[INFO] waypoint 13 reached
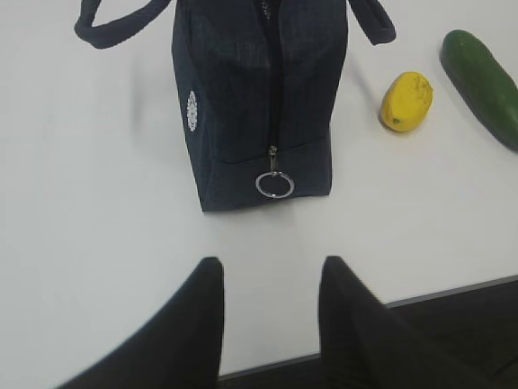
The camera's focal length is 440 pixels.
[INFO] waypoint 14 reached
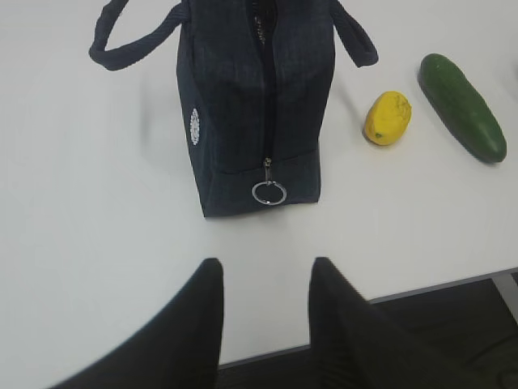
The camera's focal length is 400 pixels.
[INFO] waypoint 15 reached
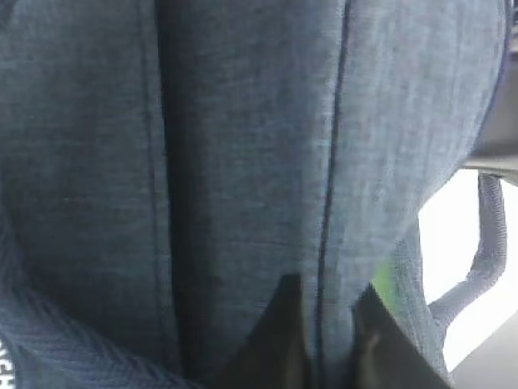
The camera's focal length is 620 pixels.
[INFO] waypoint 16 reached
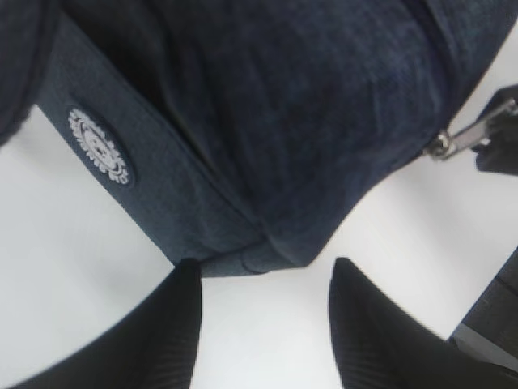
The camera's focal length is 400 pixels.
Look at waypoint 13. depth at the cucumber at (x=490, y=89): 49cm
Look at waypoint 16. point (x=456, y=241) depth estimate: 31cm
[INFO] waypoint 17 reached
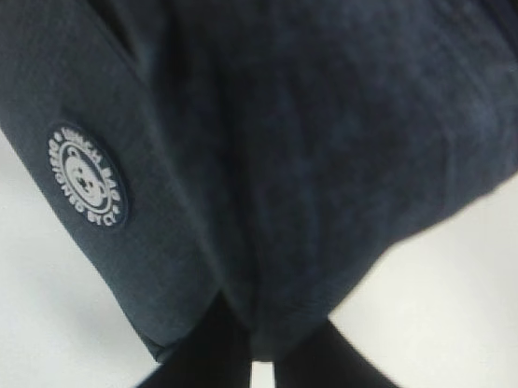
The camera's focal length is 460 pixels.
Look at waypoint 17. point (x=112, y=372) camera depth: 24cm
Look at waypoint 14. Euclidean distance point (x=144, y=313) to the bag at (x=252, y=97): 23cm
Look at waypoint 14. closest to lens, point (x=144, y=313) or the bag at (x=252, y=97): the bag at (x=252, y=97)
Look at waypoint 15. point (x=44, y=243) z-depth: 13cm
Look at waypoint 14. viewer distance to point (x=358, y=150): 50cm
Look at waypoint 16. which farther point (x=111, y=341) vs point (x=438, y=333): point (x=438, y=333)
